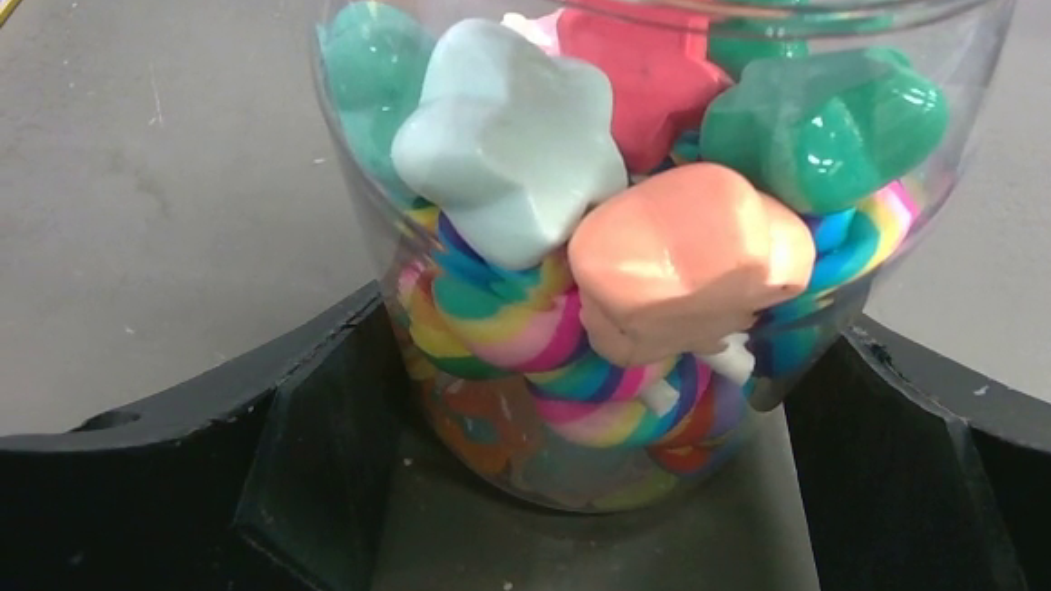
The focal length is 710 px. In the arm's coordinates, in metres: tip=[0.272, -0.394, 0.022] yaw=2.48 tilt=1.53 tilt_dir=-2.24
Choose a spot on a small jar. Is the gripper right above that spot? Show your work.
Small jar: at (642, 142)
Going straight down, the gripper lands at: (590, 313)
Gap right in the image ≈ -0.001 m
Gap up in the image ≈ -0.031 m, after correcting for the viewing angle (in raw pixels, the point is above the landing spot)
Image right, in the arm's axes = (cos(yaw), sin(yaw)) = (cos(2.48), sin(2.48)) = (-0.789, 0.614)
Image up, in the arm's axes = (-sin(yaw), cos(yaw)) = (-0.614, -0.789)
Move = gap right * image right + gap up * image up = -0.001 * (-0.789, 0.614) + (-0.031) * (-0.614, -0.789) = (0.020, 0.024) m
New position = tip + move = (0.272, -0.394) + (0.020, 0.024) = (0.292, -0.370) m
Distance to move = sqrt(0.020^2 + 0.024^2) = 0.031 m
Lined up (within 0.02 m)? 0.031 >= 0.02, so no
